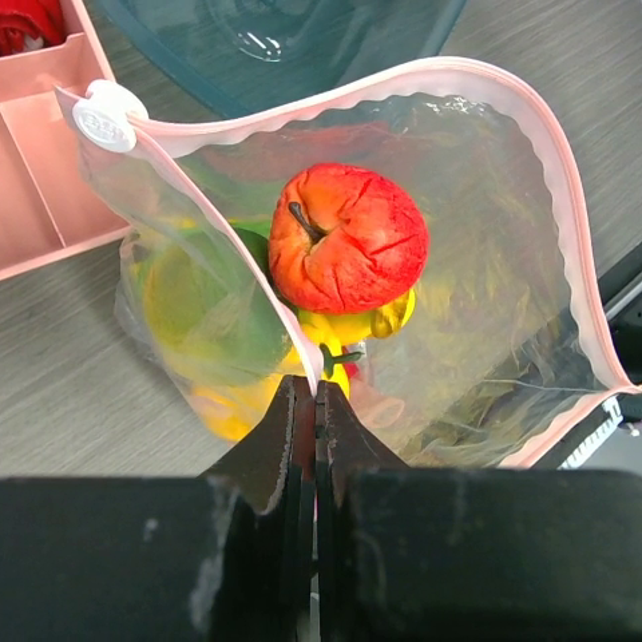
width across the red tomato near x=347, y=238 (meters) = 0.065
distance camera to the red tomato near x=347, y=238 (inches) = 8.1
